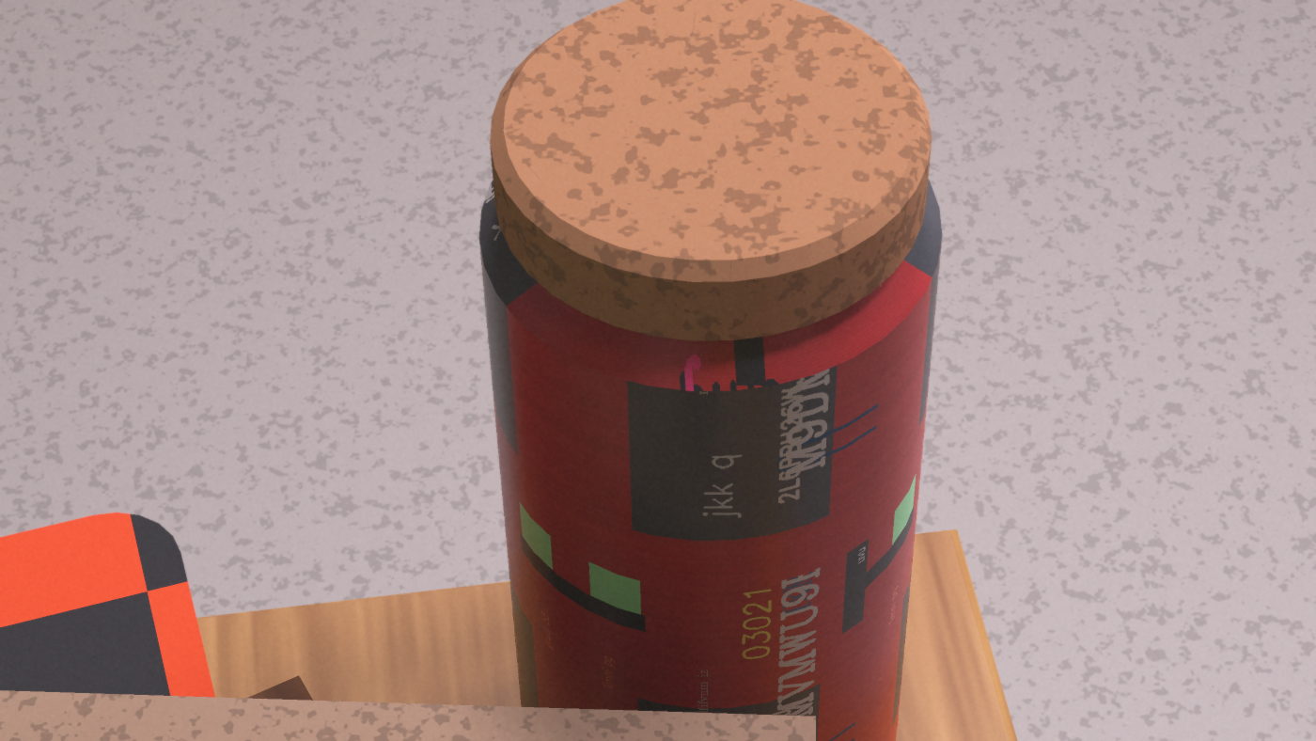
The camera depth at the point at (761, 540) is 36.7 cm.
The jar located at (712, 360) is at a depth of 34.3 cm.
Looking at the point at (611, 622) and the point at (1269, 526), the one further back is the point at (1269, 526).
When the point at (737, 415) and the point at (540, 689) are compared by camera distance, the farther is the point at (540, 689).
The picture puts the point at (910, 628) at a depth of 47.4 cm.
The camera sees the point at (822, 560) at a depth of 37.6 cm.
